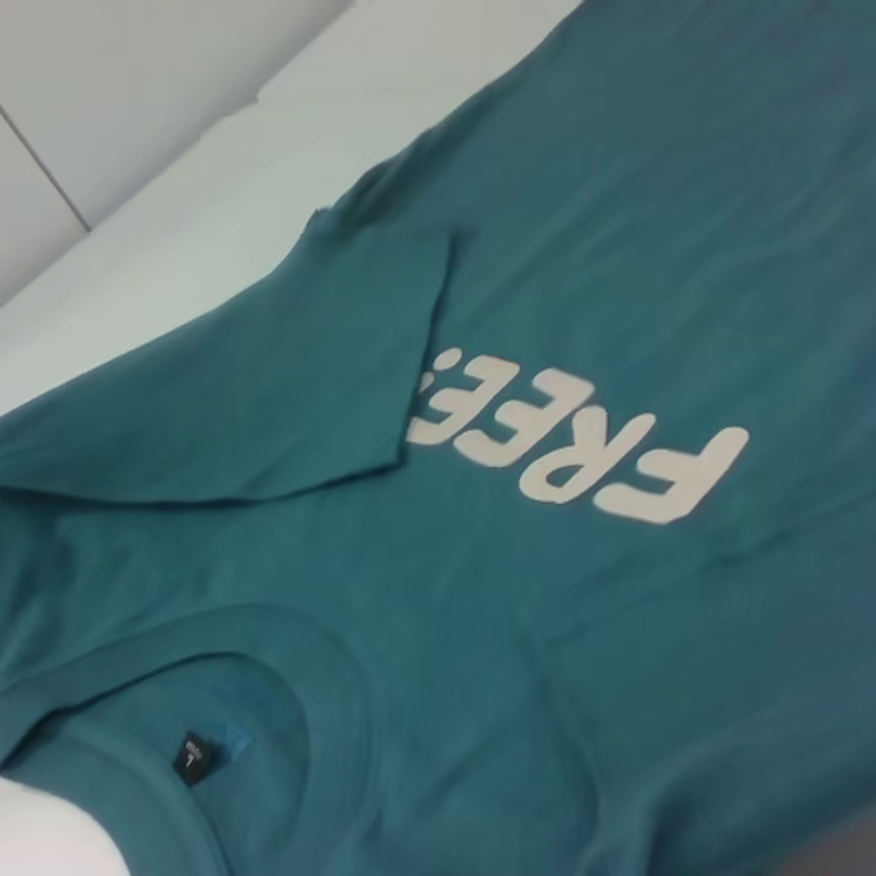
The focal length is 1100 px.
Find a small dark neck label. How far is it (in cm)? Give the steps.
Position in the image: (192, 752)
Opposite edges: (186, 781), (206, 740)
Span in pixels = sqrt((206 - 186)^2 + (781 - 740)^2) = 46 px
True span ≈ 1.5 cm
Distance from the camera = focal length * true span / span in pixels = 1100 * 1.5 / 46 = 35.9 cm
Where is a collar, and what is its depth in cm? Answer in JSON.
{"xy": [283, 667], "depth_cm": 39.9}
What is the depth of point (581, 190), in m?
0.553
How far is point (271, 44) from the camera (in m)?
1.014
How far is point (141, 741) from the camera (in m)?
0.412
